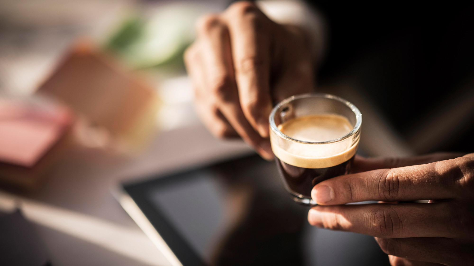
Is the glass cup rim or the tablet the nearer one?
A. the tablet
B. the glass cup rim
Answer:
B
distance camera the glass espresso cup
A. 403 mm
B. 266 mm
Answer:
B
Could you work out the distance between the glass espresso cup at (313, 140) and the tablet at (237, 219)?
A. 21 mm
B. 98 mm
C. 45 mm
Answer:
B
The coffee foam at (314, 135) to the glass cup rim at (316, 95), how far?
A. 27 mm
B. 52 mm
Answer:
A
